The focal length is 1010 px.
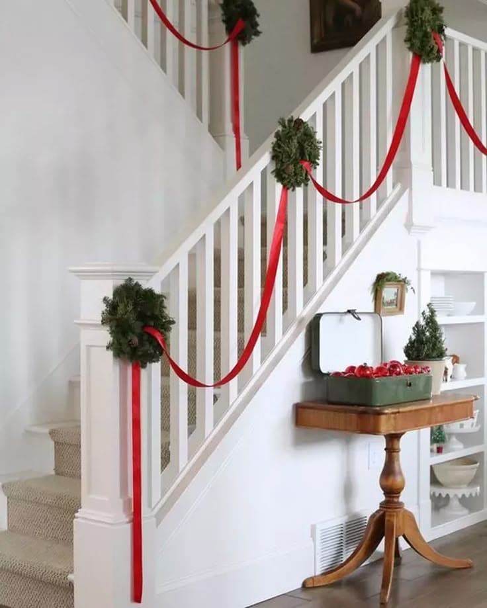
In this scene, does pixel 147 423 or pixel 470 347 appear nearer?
pixel 147 423

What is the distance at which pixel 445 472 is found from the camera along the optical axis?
5.28 meters

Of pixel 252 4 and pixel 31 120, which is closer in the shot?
pixel 31 120

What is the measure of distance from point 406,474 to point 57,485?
1.68 meters

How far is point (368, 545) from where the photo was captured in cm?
420

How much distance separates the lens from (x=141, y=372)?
347 cm

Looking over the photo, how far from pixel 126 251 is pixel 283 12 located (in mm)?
2791

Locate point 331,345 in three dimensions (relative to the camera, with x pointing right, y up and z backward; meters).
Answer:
(0.37, -0.17, -4.29)

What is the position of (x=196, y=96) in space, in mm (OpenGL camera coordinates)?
(-266, 1185, -5766)

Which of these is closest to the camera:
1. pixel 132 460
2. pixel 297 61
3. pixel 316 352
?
pixel 132 460

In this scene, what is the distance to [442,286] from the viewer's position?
574 cm

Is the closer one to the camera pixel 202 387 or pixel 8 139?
pixel 202 387

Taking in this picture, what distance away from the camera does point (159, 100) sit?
5410 millimetres

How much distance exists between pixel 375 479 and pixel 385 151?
1547 millimetres

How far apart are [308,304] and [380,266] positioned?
546 mm

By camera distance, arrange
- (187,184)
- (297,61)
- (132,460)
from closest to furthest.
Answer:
(132,460), (187,184), (297,61)

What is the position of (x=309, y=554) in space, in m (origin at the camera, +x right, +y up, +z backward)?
(0.28, -1.05, -4.23)

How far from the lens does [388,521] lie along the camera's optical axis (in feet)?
13.7

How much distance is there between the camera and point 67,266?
4836 millimetres

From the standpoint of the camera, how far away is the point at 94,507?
3465 millimetres

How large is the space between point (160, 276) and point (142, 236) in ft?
5.56

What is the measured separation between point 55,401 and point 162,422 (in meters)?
0.63

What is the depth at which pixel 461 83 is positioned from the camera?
230 inches
